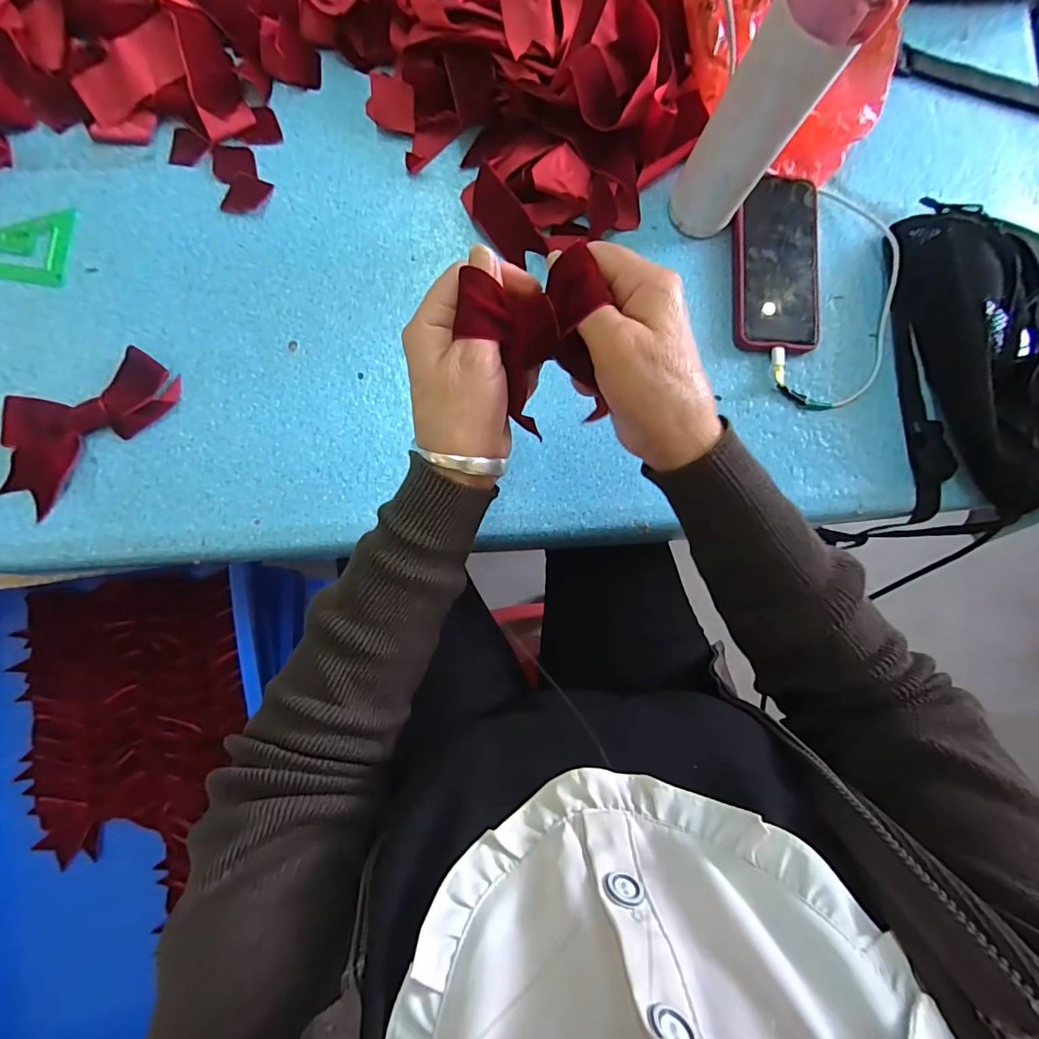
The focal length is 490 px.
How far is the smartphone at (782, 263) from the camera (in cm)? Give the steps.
Edge pixels: (769, 174), (769, 352)
Real size parallel to the image plane: about 16.1 cm
Apparent size = 352 - 174 = 178 px
Depth = focal length * real size / apparent size = 490 * 16.1 / 178 = 44.3 cm
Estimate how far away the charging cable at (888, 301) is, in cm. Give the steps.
Edge pixels: (871, 212), (809, 410)
Real size parallel to the image plane: about 19.1 cm
Apparent size = sqrt((871 - 809)^2 + (410 - 212)^2) = 207 px
Depth = focal length * real size / apparent size = 490 * 19.1 / 207 = 45.2 cm
